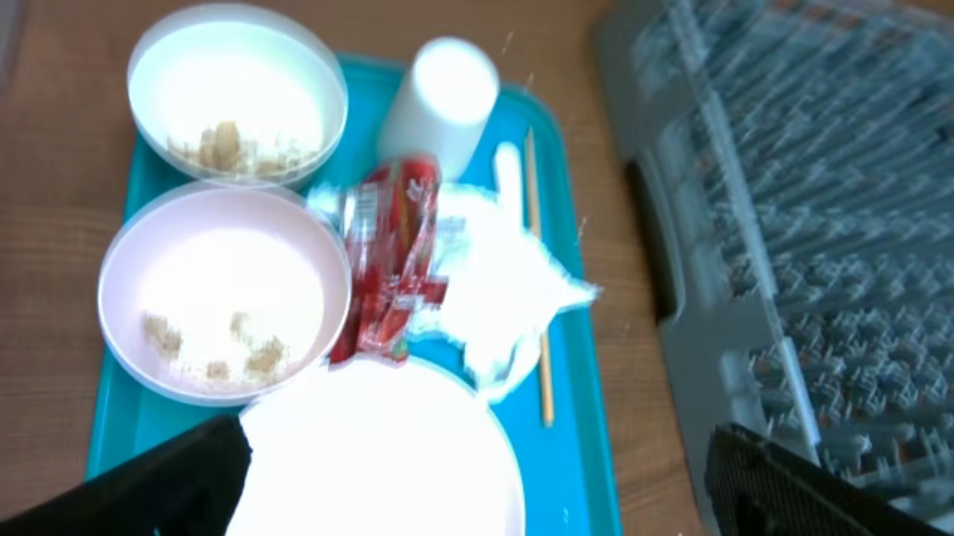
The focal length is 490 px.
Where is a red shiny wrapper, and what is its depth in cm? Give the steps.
Position in the image: (389, 230)
Edge pixels: (384, 357), (404, 158)
Span in the image = sqrt((404 - 384)^2 + (357 - 158)^2) = 200 px
True span: about 12.3 cm
Depth = focal length * true span / span in the image = 490 * 12.3 / 200 = 30.1 cm
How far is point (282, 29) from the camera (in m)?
0.306
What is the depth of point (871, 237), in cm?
50.0
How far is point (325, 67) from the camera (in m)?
0.313
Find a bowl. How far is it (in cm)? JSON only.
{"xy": [233, 75], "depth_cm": 30.3}
